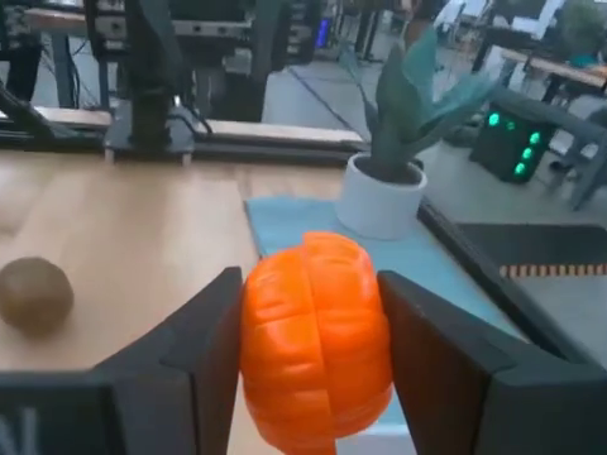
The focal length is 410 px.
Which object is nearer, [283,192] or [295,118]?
[283,192]

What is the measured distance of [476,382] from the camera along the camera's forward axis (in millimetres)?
63

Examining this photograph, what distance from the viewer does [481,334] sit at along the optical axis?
0.231ft

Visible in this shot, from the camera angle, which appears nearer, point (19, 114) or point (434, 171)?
point (19, 114)

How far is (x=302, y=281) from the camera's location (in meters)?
0.10

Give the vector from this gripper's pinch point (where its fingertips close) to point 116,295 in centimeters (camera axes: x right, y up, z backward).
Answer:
(-16.7, -4.2, -24.1)

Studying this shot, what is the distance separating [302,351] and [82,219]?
1.385 feet

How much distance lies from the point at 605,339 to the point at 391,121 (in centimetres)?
188.8

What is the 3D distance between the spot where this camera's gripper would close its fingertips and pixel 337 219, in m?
0.42

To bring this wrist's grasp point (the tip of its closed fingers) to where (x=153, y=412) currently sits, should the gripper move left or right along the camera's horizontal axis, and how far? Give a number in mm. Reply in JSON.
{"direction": "left", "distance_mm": 21}

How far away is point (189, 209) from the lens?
491 millimetres

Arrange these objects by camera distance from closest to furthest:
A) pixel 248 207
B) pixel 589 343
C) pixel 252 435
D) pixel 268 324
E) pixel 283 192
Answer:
pixel 268 324
pixel 252 435
pixel 248 207
pixel 283 192
pixel 589 343

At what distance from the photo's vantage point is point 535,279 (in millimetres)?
2110

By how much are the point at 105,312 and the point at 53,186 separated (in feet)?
0.78

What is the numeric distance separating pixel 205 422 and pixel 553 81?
3976 millimetres

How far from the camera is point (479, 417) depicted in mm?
63

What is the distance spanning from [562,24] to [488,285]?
3.79m

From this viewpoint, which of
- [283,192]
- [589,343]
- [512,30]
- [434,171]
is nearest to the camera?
[283,192]

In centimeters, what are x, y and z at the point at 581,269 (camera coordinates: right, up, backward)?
(145.5, -22.3, -225.6)

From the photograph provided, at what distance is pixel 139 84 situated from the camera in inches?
20.96

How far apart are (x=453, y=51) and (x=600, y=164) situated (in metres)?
1.87

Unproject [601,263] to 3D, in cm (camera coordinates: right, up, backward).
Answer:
(161.5, -19.6, -234.1)

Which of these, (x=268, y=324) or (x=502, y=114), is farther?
(x=502, y=114)

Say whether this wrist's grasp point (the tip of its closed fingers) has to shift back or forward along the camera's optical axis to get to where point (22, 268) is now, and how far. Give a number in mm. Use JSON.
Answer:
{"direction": "forward", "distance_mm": 183}

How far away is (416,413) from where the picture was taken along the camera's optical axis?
87 mm

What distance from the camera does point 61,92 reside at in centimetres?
166.3

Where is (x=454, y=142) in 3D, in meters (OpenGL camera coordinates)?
(1.302, 0.741, -3.654)
